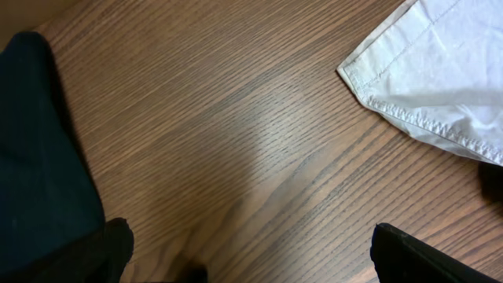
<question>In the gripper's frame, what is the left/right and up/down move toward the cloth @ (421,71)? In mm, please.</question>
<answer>right: 168, up: 24</answer>
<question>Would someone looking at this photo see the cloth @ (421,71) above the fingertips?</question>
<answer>yes</answer>
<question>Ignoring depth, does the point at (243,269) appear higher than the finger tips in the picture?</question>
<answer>no</answer>
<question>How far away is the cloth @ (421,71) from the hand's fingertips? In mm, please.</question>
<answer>250</answer>
